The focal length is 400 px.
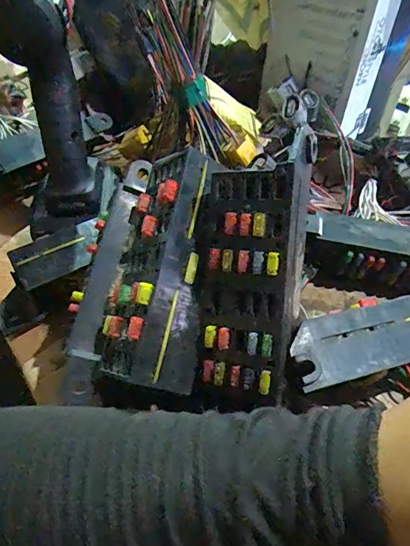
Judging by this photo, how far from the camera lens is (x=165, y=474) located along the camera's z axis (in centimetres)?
16.3

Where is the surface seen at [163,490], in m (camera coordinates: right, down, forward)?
(-0.017, 0.088, 0.159)

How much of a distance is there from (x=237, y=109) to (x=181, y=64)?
0.433ft

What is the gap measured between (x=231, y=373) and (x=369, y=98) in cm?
40.7

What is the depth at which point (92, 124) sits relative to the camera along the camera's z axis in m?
0.428

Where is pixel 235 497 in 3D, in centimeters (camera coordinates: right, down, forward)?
(1.1, 8.5, 15.0)

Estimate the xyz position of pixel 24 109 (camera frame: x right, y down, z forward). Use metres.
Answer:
(-0.200, -0.181, 0.440)

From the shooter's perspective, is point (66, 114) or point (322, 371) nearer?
point (322, 371)

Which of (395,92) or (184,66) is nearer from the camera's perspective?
(184,66)

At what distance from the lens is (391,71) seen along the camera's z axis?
0.471 metres

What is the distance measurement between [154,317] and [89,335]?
0.175 feet

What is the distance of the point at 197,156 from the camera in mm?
231

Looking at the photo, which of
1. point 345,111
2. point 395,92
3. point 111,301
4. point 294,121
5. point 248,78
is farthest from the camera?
point 395,92

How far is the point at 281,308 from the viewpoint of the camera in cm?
20.4

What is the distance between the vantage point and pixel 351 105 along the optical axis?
457mm

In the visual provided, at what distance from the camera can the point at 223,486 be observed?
6.05 inches

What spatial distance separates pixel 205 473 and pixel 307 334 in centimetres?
9.5

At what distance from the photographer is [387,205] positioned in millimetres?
377

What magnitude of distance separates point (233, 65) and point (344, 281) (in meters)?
0.367

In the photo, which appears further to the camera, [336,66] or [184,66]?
[336,66]

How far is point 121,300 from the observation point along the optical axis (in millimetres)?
230

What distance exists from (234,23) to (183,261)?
2.042 feet

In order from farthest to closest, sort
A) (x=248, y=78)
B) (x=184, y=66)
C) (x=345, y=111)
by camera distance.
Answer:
(x=248, y=78) > (x=345, y=111) > (x=184, y=66)
